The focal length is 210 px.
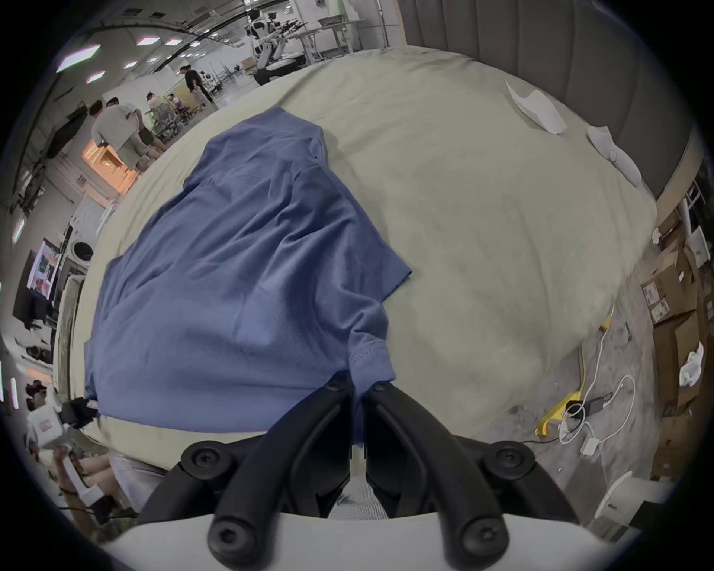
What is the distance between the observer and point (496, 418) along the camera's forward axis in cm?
9.0

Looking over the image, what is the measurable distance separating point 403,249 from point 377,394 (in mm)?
92

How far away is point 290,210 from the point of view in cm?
15.1

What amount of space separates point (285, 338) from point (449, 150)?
0.716 feet

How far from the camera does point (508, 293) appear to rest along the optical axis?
0.360 feet

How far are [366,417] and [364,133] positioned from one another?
10.39 inches

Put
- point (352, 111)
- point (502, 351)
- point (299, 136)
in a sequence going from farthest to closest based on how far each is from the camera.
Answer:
1. point (352, 111)
2. point (299, 136)
3. point (502, 351)

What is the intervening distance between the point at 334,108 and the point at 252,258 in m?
0.281

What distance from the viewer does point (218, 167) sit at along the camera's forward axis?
218mm

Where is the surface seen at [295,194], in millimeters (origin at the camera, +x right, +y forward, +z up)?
(-49, 156, 74)

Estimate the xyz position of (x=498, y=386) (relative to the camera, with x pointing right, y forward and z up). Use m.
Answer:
(0.079, 0.092, -0.056)

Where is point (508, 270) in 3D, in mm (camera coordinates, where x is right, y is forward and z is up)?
(99, 115, 10)

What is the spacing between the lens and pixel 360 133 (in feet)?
0.675

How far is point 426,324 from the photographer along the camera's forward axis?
0.378 ft

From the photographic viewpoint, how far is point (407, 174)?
165mm

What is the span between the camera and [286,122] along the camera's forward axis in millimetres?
243

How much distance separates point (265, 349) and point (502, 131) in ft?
1.081

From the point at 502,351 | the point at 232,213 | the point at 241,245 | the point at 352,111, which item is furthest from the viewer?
the point at 352,111

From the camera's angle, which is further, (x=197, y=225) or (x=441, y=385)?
(x=197, y=225)

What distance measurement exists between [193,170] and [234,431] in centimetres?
34.6

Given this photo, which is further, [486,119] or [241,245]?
[486,119]

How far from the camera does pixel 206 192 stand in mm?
206

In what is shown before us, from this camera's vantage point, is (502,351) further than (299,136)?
No
